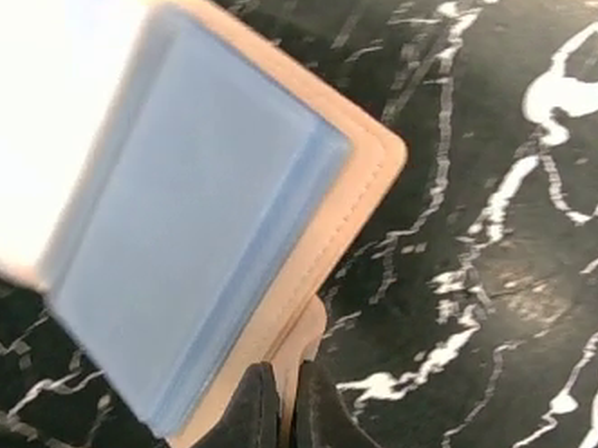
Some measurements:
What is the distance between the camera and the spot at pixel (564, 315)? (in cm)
Roughly 21cm
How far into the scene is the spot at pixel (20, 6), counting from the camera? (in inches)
Roughly 8in
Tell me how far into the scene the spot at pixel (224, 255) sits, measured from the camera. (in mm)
Roughly 172mm
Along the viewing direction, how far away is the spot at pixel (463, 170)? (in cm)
Roughly 20cm
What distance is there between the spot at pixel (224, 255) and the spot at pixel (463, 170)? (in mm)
Roughly 73mm
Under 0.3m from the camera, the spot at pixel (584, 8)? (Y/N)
Y
